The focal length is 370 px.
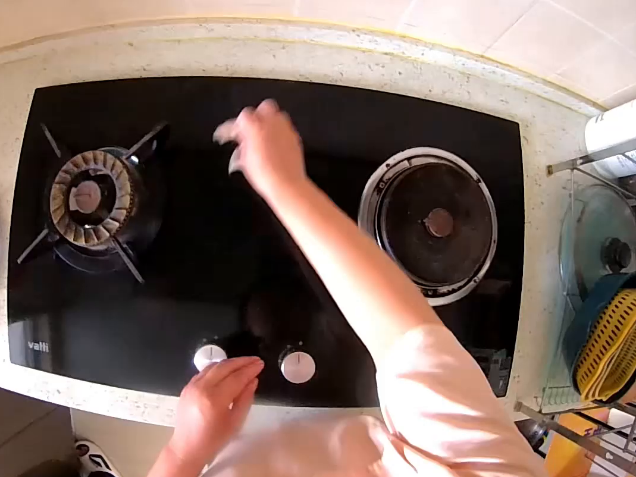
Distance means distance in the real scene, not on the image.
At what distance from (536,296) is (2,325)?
87.5cm

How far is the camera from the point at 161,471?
30.5cm

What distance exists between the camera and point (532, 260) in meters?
0.54

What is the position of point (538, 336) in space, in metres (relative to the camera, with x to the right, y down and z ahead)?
(0.387, 0.161, 0.532)

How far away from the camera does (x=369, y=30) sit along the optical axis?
475 millimetres

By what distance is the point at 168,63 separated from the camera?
46.9 cm

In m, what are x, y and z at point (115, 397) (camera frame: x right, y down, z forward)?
(-0.289, 0.229, 0.431)

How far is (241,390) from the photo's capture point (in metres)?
0.34

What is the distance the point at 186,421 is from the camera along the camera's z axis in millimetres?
319

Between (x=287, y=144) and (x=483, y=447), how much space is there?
0.35 meters

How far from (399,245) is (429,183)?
0.09 m

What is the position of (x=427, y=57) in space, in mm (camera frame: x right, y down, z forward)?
(180, -287, 511)

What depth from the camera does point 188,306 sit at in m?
1.12

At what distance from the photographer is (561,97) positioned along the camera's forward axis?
0.55 metres

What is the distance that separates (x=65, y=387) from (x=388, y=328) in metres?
0.47

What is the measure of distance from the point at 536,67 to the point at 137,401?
2.736 feet

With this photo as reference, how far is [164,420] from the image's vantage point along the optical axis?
436 mm
